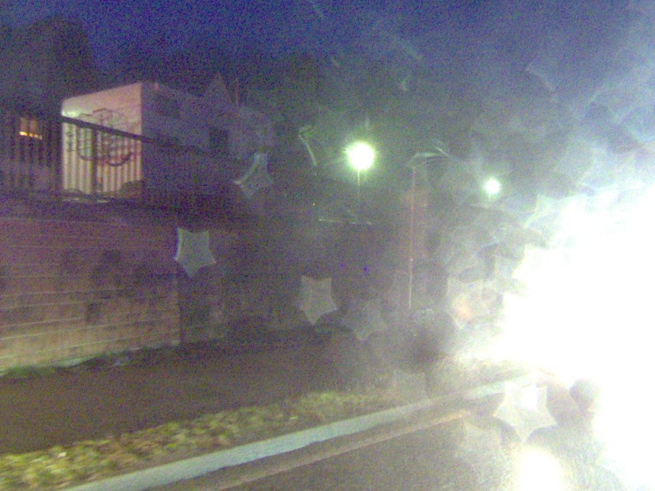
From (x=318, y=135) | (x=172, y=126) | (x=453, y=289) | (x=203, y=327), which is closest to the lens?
(x=203, y=327)

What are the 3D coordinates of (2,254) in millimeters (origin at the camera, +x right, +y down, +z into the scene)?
(-3331, 92, 6091)

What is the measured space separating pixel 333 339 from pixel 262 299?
2.09m

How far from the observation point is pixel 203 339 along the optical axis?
9.32m

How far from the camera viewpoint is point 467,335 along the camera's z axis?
10.3m

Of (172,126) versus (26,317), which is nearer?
(26,317)

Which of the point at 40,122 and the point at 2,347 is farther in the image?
the point at 40,122

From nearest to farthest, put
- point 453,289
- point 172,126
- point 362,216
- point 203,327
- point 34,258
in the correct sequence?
point 34,258, point 203,327, point 172,126, point 362,216, point 453,289

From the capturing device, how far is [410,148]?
6510cm

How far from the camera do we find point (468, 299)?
20.9m

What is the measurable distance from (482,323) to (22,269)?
27.6 feet

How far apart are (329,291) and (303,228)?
1689 millimetres

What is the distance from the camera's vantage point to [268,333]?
10.6 metres

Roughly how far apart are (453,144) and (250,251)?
2671cm

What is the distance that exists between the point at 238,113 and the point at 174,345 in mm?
7541

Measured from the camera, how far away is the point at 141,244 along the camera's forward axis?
821 centimetres

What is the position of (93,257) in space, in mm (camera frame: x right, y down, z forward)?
(-2823, 143, 7294)

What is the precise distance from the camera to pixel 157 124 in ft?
39.6

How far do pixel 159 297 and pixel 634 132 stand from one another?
25.8 meters

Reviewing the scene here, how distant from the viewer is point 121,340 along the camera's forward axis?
7.67m

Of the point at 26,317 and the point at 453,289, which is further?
the point at 453,289

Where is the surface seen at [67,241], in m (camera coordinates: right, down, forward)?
(-2.98, -0.05, 6.92)

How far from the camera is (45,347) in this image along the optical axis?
6.59 m
